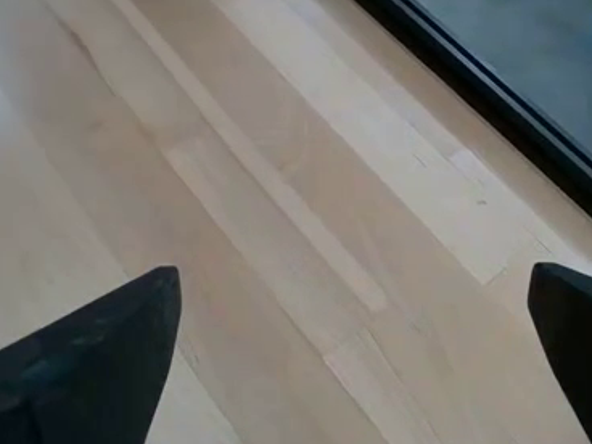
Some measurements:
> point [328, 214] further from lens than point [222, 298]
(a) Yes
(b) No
a
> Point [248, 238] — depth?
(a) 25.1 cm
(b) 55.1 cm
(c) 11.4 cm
a
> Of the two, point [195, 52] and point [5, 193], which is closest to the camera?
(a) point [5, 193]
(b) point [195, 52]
a
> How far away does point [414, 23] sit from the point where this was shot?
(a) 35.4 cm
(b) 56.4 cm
a
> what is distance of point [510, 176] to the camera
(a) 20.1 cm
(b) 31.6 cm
b
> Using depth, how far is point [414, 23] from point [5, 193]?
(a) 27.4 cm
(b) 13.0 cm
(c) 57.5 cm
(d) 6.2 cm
a
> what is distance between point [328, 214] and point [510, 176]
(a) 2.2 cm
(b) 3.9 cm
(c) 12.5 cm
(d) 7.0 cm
c
